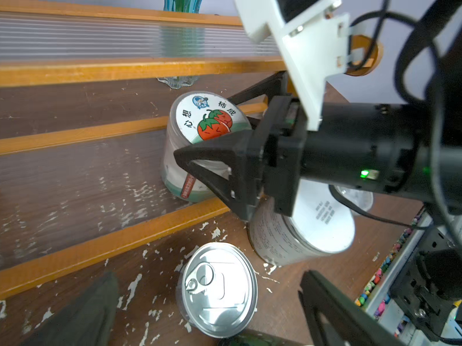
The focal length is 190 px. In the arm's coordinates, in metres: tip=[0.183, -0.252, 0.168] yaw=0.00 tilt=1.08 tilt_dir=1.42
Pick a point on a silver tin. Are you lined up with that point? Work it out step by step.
Silver tin: pixel (217, 292)
Going straight down, the gripper lands at: (178, 294)
Error right in the picture ≈ 0.035 m
Error up in the picture ≈ 0.001 m
Picture right, in the arm's axes = (cos(yaw), sin(yaw)) = (cos(0.00), sin(0.00)) = (1.000, 0.000)
Picture up, in the arm's axes = (-sin(yaw), cos(yaw)) = (0.000, 1.000)
Move = error right × picture right + error up × picture up = 0.035 × (1.000, 0.000) + 0.001 × (0.000, 1.000) = (0.035, 0.001) m
Goal = tip + move = (0.183, -0.252) + (0.035, 0.001) = (0.218, -0.251) m
Length of the move = √(0.035² + 0.001²) = 0.035 m
Lined up (within 0.02 m)? 0.035 ≥ 0.02, so no
